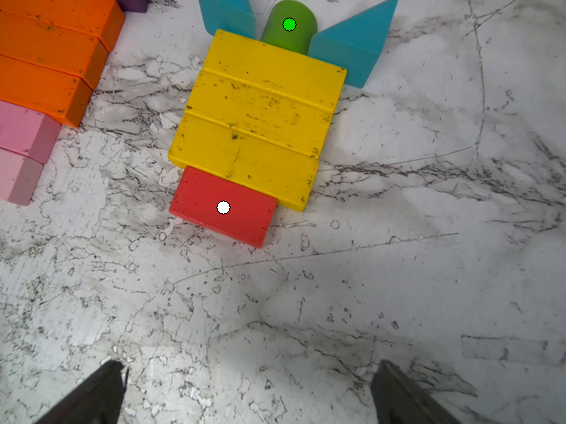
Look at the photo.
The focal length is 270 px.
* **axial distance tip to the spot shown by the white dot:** 0.087 metres
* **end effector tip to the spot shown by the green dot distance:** 0.197 metres
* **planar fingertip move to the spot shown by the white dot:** left: 0.018 metres, up: 0.028 metres
